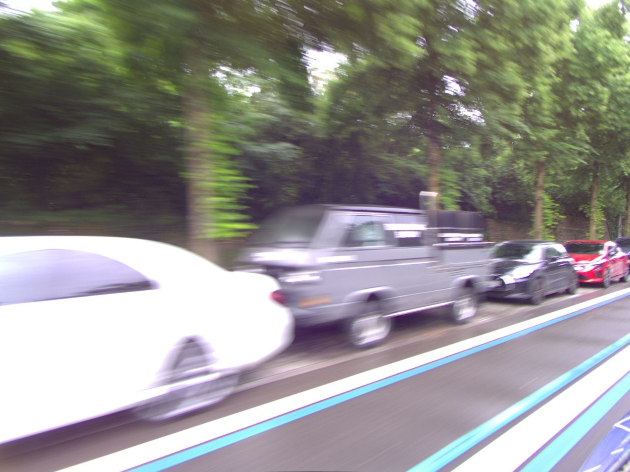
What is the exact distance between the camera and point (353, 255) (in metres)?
5.00

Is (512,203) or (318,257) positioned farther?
(512,203)

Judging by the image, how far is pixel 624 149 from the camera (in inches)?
802

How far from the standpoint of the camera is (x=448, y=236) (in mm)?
6633

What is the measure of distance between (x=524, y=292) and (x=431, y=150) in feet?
17.9

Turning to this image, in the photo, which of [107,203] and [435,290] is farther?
[107,203]

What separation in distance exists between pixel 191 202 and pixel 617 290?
43.6 ft

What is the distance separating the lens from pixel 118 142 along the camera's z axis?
40.6 ft

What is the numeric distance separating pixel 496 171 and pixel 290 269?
25746 millimetres

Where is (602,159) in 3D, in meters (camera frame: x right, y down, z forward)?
(17.88, -4.56, 24.33)

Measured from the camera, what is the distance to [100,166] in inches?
516

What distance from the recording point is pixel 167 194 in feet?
44.1

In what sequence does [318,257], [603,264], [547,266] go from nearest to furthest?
[318,257], [547,266], [603,264]

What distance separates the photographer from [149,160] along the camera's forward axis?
12.2 m

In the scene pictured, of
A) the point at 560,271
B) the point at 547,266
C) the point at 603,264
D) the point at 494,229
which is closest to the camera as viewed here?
the point at 547,266

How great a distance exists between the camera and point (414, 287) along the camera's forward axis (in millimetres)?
5772

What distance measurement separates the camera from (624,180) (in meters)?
27.3

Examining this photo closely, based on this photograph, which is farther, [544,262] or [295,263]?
[544,262]

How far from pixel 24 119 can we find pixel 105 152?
2648mm

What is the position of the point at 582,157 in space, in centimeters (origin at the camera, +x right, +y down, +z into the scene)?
(1452, -412, 2122)

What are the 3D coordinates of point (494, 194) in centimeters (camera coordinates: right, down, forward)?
(1248, -282, 2720)

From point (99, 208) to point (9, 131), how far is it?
278cm

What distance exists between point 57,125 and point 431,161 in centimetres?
1105
